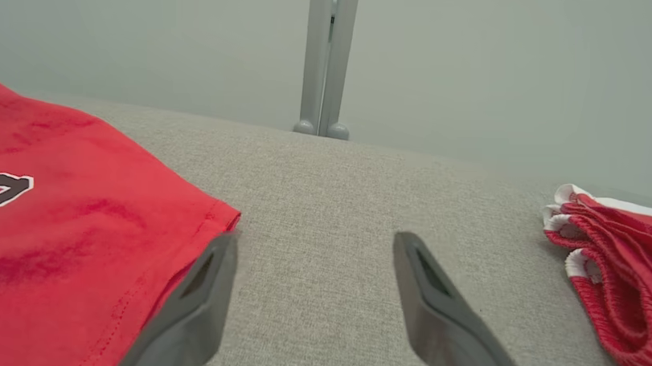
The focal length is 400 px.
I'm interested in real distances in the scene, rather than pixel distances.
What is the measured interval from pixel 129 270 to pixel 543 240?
0.28m

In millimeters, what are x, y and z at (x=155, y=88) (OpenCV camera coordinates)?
(-304, -169, 695)

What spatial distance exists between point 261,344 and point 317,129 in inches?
21.74

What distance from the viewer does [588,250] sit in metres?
0.25

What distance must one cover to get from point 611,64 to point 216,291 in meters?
0.69

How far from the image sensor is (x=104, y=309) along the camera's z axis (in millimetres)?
182

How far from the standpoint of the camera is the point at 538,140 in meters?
0.65

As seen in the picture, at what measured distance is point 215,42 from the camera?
648 mm

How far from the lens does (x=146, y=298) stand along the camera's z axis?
0.599 ft

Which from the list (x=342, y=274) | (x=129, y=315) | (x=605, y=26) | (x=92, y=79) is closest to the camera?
(x=129, y=315)

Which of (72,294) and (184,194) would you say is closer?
(72,294)

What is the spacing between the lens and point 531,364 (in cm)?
20.2

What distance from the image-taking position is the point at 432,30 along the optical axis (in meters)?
0.61

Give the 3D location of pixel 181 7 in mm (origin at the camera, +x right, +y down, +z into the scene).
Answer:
(-228, -277, 624)

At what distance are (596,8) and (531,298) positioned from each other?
50.2cm

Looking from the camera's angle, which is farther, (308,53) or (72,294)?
(308,53)

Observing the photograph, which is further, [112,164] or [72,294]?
[112,164]

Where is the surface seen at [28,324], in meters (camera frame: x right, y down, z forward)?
(-0.142, 0.067, 0.171)

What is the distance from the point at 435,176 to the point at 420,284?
28.8 centimetres

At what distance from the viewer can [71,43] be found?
663mm

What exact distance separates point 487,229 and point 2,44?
0.84 m

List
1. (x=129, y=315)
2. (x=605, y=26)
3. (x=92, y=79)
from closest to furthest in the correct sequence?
(x=129, y=315) → (x=605, y=26) → (x=92, y=79)

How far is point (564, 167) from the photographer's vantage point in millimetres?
667
